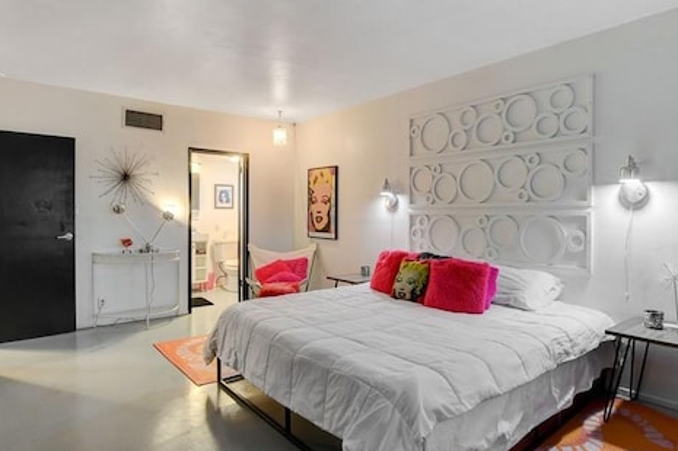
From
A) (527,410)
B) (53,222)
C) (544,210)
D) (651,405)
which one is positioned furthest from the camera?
(53,222)

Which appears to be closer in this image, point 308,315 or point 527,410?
point 527,410

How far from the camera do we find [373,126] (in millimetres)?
4942

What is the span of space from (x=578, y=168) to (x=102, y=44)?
12.6 feet

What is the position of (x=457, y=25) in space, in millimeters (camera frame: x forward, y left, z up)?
(2945, -841, 1417)

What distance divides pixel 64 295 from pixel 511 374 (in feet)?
15.1

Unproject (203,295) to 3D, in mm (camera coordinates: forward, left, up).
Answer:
(6974, 2183, -1129)

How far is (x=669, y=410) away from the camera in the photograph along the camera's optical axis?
2.72m

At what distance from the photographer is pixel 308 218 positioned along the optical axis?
19.8 feet

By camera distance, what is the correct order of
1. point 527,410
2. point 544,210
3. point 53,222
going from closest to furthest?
1. point 527,410
2. point 544,210
3. point 53,222

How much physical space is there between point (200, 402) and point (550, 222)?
2.96 m

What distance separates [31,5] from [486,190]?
3640mm

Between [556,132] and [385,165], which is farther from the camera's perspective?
[385,165]

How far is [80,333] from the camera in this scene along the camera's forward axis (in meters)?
4.68

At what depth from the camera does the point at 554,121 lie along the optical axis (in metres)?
3.27

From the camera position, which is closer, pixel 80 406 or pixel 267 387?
pixel 267 387

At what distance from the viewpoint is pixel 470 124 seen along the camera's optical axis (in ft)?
12.7

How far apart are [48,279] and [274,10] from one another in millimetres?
3729

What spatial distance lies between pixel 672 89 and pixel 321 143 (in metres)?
3.93

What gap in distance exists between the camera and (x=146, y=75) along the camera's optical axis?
13.5ft

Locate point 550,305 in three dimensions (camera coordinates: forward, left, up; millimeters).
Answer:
(3088, -1569, -592)

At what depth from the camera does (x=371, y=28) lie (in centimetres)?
302

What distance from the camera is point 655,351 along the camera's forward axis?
2.81 meters
